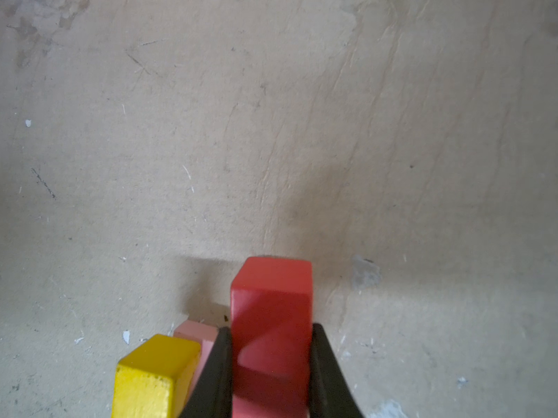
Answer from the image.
the spot at pixel 50,120 camera depth (millimetres): 162
estimated depth of the spot at pixel 423,262 (millimetres): 129
viewer distance to the spot at pixel 102,265 (millimetres): 152
depth to the spot at pixel 73,259 (millimetres): 155
the spot at pixel 134,320 distance to camera (millimetres): 147
